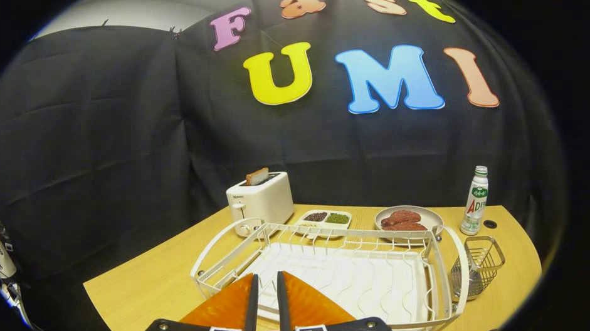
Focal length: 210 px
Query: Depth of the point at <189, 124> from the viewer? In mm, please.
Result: Close to 981 mm.
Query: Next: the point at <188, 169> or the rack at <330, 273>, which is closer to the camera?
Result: That would be the rack at <330, 273>.
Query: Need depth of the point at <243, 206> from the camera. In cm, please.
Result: Its depth is about 50.6 cm.
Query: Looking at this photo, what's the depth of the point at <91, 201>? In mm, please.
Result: About 536 mm.
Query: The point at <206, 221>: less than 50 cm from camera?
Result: No.
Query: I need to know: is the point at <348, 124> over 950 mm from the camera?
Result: No.
